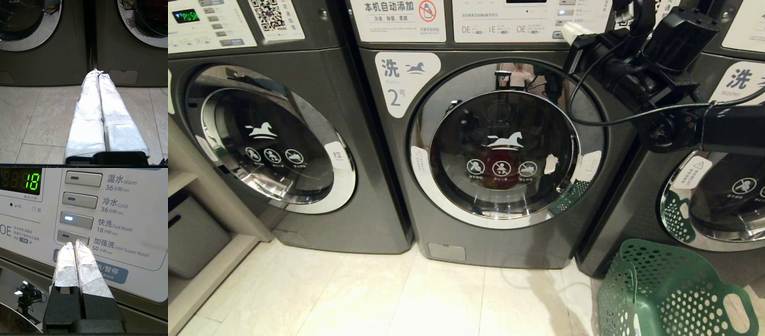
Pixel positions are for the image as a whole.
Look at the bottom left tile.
What's the camera depth reading for the spot at pixel 14,180 (inches)?
Answer:
6.1
Give an estimate of the distance between the spot at pixel 164,308 and the display at pixel 32,180. Answer in inches.
Answer:
6.9
Along the viewing direction, how far away is the spot at pixel 164,308 (inches)?
Answer:
5.8
depth from camera for the spot at pixel 75,200
Answer in inches.
Answer:
5.6
For this image, determine the depth of the display at pixel 32,180. Answer in inches.
Answer:
5.8
Please compare the spot at pixel 97,309 and the fast-wash button at pixel 76,219 and say which is nearer to the camera.
Answer:
spot at pixel 97,309
Camera-to-bottom program button at pixel 68,236 range (inches)?
Answer:
6.0
